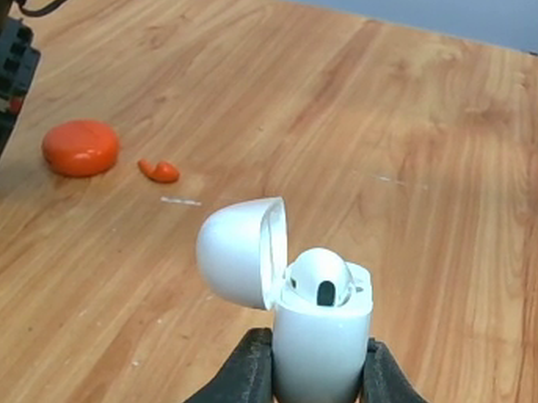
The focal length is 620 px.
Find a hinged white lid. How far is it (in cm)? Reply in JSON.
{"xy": [242, 240], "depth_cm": 12.3}
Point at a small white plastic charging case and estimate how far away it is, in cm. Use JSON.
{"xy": [319, 342], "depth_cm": 11.8}
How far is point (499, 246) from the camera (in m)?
0.400
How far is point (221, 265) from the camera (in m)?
0.124
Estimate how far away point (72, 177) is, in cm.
40.6
